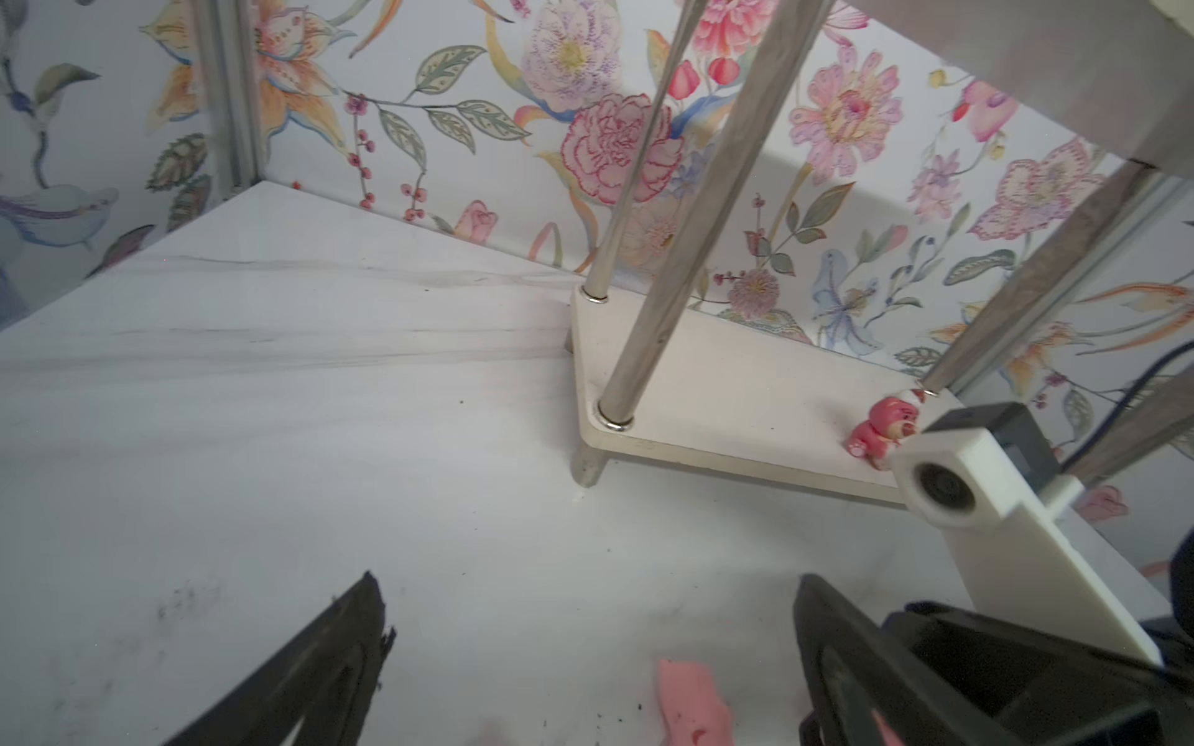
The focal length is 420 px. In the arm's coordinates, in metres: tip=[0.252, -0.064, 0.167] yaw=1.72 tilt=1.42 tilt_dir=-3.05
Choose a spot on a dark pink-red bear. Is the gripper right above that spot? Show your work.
Dark pink-red bear: pixel (882, 434)
Going straight down, the gripper lands: below the picture
Gap right in the picture ≈ 0.283 m
Gap up in the picture ≈ 0.202 m
Picture right, in the arm's axes = (cos(yaw), sin(yaw)) = (cos(1.72), sin(1.72)) = (-0.149, 0.989)
Picture up, in the arm's axes = (-sin(yaw), cos(yaw)) = (-0.989, -0.149)
Move = gap right × picture right + gap up × picture up = 0.283 × (-0.149, 0.989) + 0.202 × (-0.989, -0.149) = (-0.242, 0.250) m
New position = tip + move = (0.252, -0.064) + (-0.242, 0.250) = (0.010, 0.186) m
Length of the move = √((-0.242)² + 0.250²) = 0.348 m
Lined up (within 0.02 m)? 0.348 ≥ 0.02, so no
